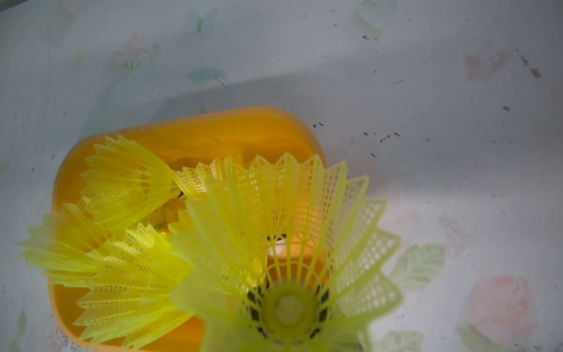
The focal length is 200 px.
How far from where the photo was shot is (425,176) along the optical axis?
0.566 feet

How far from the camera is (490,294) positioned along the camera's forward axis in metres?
0.15

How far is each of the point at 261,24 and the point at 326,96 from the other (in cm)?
11.3

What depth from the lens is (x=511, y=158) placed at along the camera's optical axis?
160 mm

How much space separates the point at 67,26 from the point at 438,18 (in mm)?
491

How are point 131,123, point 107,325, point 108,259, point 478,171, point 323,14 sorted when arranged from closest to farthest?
point 107,325 < point 108,259 < point 478,171 < point 323,14 < point 131,123

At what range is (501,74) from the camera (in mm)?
166

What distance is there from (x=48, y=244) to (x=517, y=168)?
0.38 metres

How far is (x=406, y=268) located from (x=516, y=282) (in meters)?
0.08

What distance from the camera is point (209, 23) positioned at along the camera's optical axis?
0.793ft

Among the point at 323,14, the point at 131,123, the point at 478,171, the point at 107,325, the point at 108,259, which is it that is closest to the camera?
the point at 107,325

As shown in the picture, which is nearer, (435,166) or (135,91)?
(435,166)

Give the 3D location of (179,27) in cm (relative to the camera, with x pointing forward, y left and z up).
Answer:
(25.2, 13.4, 18.4)

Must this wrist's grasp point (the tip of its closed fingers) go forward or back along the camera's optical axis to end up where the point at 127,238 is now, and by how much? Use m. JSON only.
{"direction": "forward", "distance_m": 0.052}

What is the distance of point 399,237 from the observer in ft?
0.55

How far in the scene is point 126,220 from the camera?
0.16 metres

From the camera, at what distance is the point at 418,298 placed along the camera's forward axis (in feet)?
0.55

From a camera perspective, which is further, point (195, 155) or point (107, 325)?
point (195, 155)

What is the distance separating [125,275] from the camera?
140mm

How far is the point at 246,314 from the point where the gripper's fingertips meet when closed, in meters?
0.02

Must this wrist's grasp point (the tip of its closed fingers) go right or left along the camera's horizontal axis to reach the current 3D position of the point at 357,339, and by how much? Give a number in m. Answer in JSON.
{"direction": "right", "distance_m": 0.023}

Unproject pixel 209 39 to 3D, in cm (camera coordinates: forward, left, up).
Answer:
(24.0, 9.0, 16.1)

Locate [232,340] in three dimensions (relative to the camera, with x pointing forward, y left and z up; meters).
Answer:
(0.066, 0.017, -0.049)

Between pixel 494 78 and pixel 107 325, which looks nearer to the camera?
pixel 107 325

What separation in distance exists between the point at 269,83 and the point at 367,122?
110 mm

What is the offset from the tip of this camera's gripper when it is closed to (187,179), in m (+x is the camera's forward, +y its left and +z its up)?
(0.068, 0.080, 0.053)

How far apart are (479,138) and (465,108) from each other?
2.7 cm
